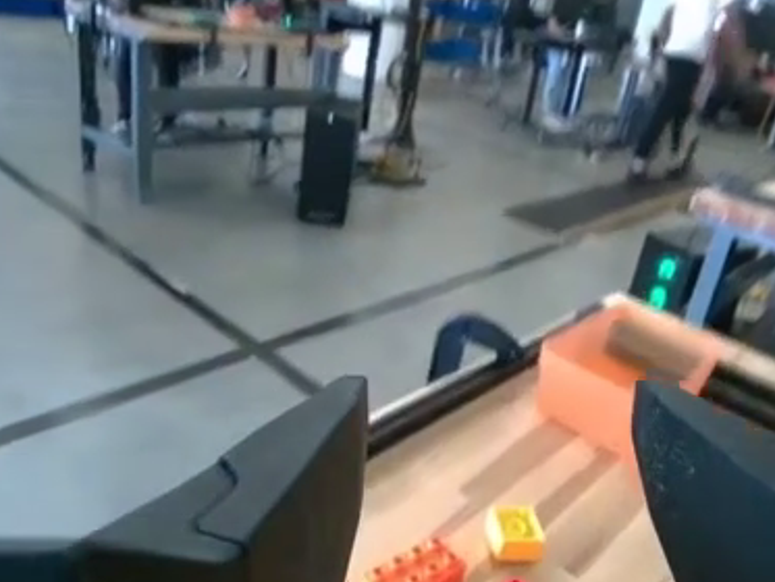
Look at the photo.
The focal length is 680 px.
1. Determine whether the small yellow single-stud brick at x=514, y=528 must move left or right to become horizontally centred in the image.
Left.
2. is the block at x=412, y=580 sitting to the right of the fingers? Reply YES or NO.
NO.
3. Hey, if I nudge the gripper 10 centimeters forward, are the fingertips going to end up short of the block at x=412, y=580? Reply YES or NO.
YES.
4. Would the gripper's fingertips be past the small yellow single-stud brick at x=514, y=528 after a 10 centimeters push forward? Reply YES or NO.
NO.
